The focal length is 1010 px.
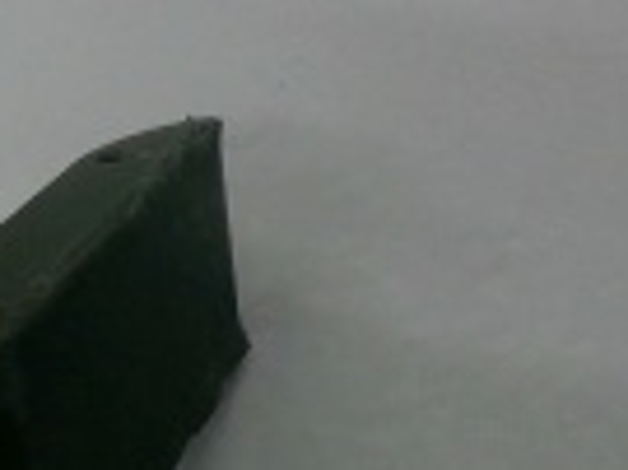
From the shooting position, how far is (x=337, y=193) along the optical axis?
13.2 centimetres

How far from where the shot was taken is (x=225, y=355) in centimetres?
10.2

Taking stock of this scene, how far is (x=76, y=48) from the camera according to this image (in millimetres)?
144

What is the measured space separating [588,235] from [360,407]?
0.112 feet

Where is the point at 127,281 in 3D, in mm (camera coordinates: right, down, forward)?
(-14, 3, 85)

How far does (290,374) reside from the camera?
4.52 inches

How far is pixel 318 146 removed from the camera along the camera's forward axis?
0.440 feet

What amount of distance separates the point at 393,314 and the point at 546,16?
0.044 meters

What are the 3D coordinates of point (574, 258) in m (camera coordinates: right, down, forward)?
(0.032, 0.003, 0.123)

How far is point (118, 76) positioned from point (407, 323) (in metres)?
0.051

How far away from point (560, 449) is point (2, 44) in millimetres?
91

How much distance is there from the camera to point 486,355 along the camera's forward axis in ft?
0.404

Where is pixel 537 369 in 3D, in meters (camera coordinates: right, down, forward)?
(0.027, 0.016, 0.121)

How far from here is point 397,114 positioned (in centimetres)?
13.2

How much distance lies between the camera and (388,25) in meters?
0.135

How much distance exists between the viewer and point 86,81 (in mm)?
143
